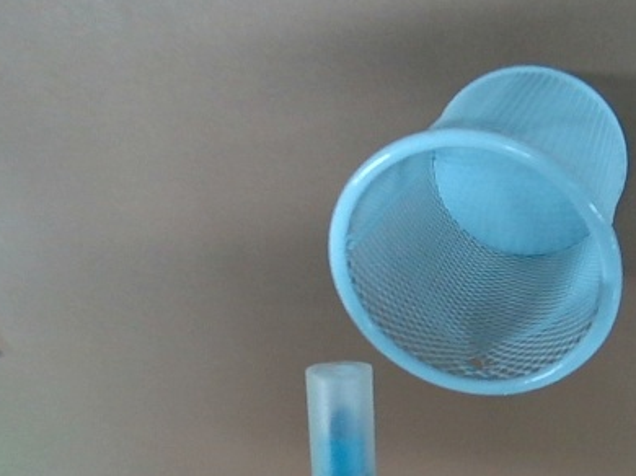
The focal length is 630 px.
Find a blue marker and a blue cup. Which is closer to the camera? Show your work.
Blue marker: at (341, 419), depth ~ 14.4 cm
Blue cup: at (475, 261), depth ~ 27.7 cm
Compare the depths: 14.4 < 27.7
Closer: blue marker
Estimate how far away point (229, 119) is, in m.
0.309
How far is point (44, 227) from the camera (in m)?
0.399
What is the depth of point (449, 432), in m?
0.360
